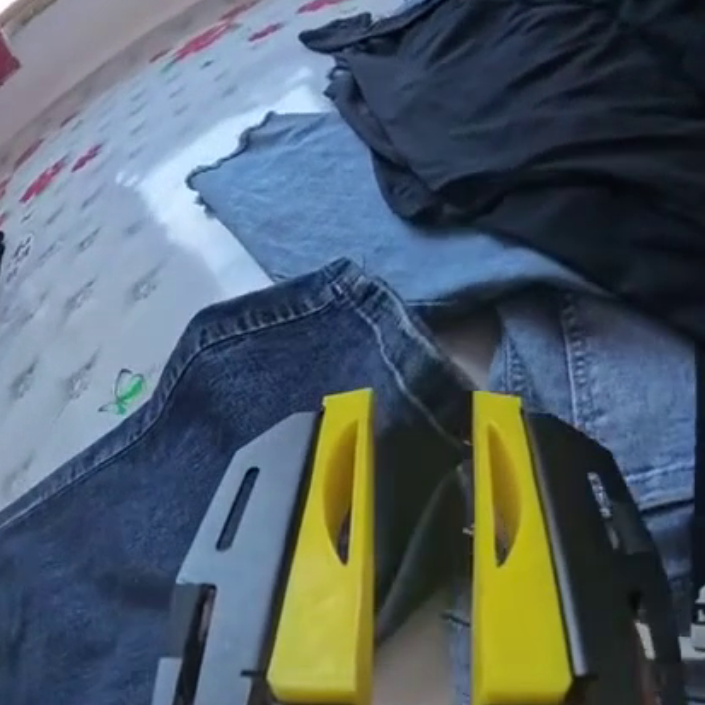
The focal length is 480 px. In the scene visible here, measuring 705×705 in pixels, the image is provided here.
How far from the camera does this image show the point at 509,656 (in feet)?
0.189

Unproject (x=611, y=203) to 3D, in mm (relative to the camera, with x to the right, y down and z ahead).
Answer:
(142, -86, 239)

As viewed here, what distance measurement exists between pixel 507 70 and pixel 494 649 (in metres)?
0.472

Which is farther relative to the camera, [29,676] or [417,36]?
[417,36]

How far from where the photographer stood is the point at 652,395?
0.202 m

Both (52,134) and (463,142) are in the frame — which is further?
(52,134)

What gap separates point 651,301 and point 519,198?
0.351 ft

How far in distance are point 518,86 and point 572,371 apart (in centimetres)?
27.8

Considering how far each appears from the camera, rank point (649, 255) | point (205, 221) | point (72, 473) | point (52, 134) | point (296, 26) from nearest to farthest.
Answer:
point (649, 255), point (72, 473), point (205, 221), point (296, 26), point (52, 134)

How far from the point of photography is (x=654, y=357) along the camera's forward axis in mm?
208

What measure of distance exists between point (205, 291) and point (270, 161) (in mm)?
210

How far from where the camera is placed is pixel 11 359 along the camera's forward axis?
600mm

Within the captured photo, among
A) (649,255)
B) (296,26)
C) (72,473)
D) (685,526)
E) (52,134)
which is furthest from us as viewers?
(52,134)

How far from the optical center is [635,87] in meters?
0.284

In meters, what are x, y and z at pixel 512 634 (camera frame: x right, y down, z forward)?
(0.023, 0.041, 0.060)

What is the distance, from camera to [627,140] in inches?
9.81

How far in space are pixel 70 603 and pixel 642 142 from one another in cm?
51.1

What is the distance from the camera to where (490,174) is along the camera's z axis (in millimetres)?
293

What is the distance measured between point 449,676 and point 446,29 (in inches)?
25.18

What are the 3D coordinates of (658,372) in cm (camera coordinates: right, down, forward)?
(14.8, 0.7, 20.4)

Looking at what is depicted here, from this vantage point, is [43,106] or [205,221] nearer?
[205,221]

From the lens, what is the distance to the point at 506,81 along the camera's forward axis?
0.388 m

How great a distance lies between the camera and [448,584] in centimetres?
22.5
